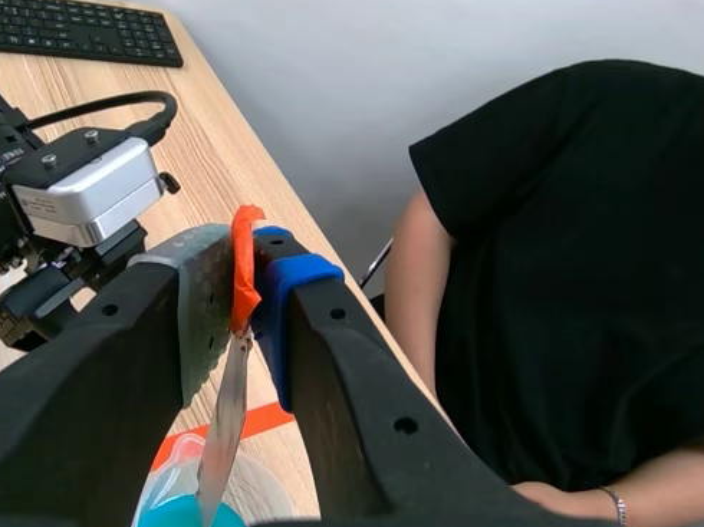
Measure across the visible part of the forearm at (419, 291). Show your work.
Actual span ≈ 7.3 cm
Edges: (386, 288), (442, 294)
Span in the image = √((442 − 386)² + (294 − 288)²) = 56 px
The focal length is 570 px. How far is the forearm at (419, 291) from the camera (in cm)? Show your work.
Distance from the camera = focal length × actual span ÷ span in the image = 570 × 7.3 ÷ 56 = 74.3 cm
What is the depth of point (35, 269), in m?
0.26
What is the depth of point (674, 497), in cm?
65.1
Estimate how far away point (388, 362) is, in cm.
7.7
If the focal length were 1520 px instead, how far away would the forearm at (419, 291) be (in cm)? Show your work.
Distance from the camera = focal length × actual span ÷ span in the image = 1520 × 7.3 ÷ 56 = 198.1 cm
